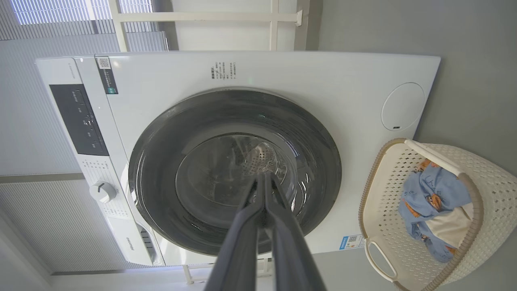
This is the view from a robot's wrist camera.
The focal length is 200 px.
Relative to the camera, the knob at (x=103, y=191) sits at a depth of 43.3 centimeters.
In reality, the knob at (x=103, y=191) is 5.2 centimeters wide.
